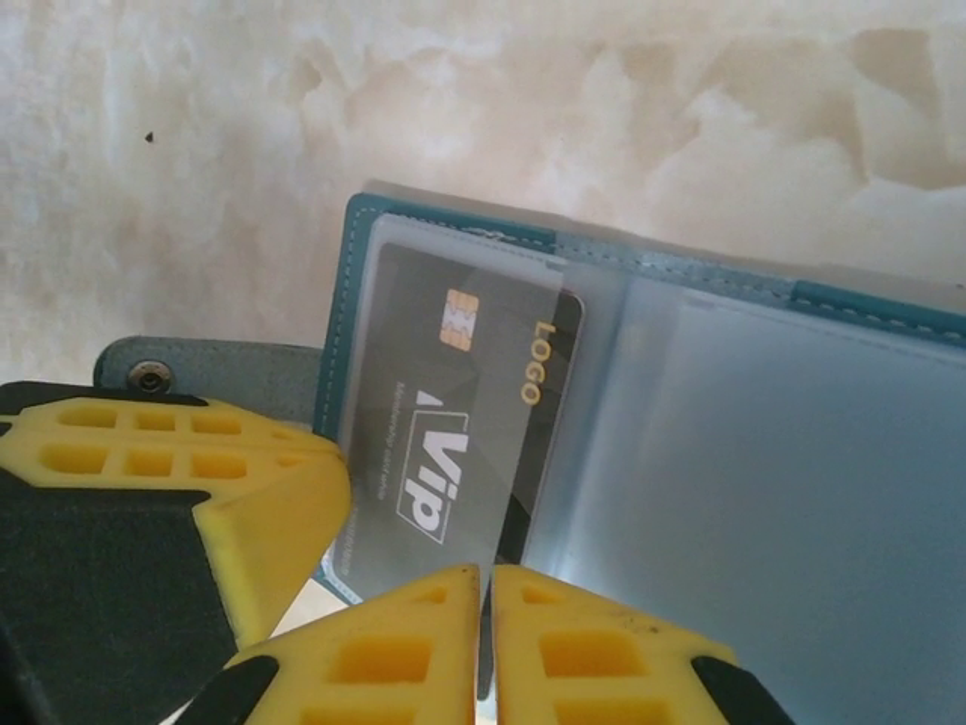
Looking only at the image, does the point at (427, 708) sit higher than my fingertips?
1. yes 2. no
2
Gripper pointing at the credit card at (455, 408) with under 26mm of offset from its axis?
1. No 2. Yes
2
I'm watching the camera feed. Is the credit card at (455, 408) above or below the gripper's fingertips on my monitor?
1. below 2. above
2
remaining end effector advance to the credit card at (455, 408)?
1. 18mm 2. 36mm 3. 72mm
2
